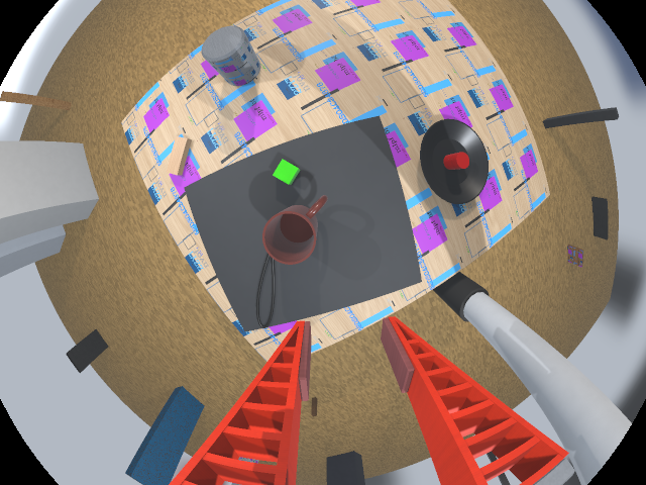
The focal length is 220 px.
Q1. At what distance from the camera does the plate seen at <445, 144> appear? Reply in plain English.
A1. That's 35.3 centimetres.

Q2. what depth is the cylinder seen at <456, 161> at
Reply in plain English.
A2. About 31.7 centimetres from the camera.

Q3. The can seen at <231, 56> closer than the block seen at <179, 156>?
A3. yes

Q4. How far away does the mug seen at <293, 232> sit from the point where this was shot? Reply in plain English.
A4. Depth: 39.1 centimetres.

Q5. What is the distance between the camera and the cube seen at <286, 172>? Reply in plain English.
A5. About 34.1 centimetres from the camera.

